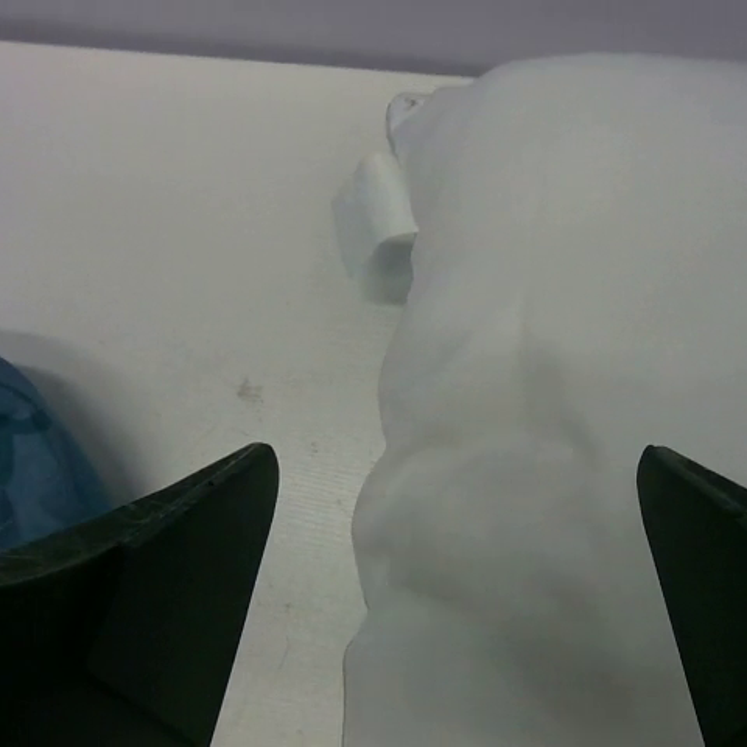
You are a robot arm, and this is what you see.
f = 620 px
What's the forward offset of the blue cloth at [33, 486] from the fingertips along the tool axis?
Answer:
approximately 73 mm
How far to the left or right of where the gripper is pointing is the blue cloth?
Answer:
left by 215 mm
